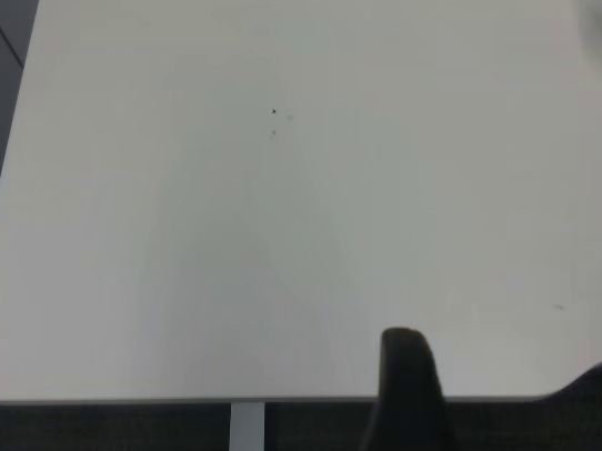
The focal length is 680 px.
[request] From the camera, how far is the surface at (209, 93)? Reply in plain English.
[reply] It's about 58.3 centimeters away.
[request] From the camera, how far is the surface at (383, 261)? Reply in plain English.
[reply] It's about 50.8 centimeters away.
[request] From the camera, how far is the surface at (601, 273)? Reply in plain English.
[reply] It's about 49.7 centimeters away.
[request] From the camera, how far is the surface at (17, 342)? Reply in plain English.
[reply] It's about 49.4 centimeters away.
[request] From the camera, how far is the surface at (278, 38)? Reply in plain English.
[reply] It's about 60.5 centimeters away.
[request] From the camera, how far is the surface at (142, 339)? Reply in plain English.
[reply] It's about 49.0 centimeters away.
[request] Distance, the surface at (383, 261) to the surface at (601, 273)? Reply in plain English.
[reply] That's roughly 15.6 centimeters.
